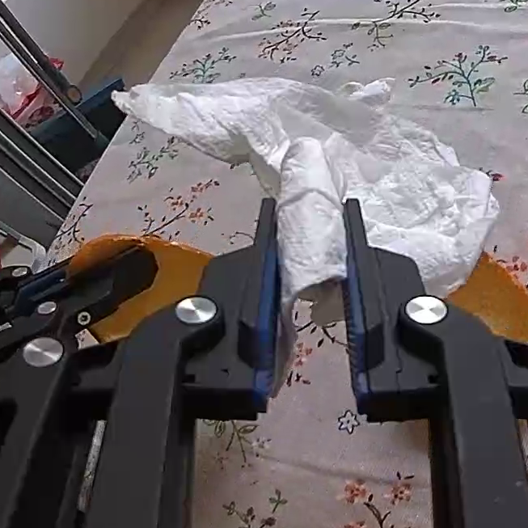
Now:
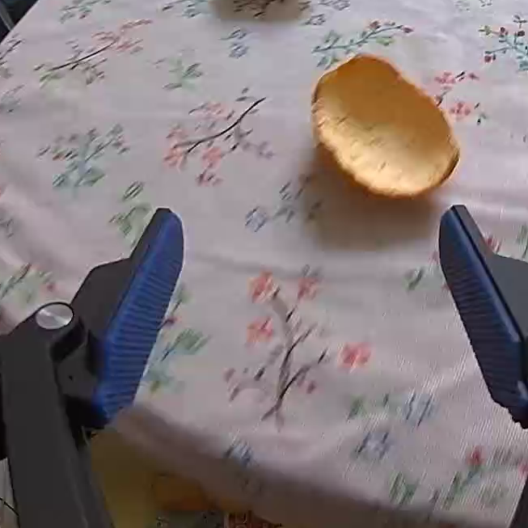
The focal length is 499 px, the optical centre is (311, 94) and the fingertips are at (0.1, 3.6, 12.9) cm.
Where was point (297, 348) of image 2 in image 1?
out of view
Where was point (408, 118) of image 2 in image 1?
[503, 304]
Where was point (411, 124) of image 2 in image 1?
[507, 311]
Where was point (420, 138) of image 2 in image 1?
[517, 327]
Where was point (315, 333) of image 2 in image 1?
out of view
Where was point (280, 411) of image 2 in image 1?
out of view
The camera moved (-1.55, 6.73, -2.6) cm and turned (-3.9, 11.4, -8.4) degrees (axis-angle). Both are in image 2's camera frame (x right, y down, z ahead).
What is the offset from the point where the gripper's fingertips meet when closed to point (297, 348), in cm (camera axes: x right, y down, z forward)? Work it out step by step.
Match in image 1: out of view, so can't triangulate
Depth by eye ~ 16.0 cm
Right of the camera ~ -0.5 cm
Down from the camera ~ 9.0 cm
From the fingertips = (right, down, depth) - fingertips = (-0.5, 9.0, 16.0) - (0.1, 3.6, 12.9) = (-0.6, 5.4, 3.1) cm
Between the fingers? no
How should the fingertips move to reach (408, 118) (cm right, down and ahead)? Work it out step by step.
Match in image 1: (503, 304)
Lens distortion: too large to triangulate
Depth by eye ~ 20.6 cm
Right of the camera = (x - centre x) * depth / focal length = (408 - 311) * 20.6 / 499 = 4.0 cm
Down from the camera = (y - centre y) * depth / focal length = (118 - 94) * 20.6 / 499 = 1.0 cm
From the fingertips = (right, down, depth) - fingertips = (4.0, 1.0, 20.6) - (0.1, 3.6, 12.9) = (3.9, -2.6, 7.7) cm
Between the fingers? no
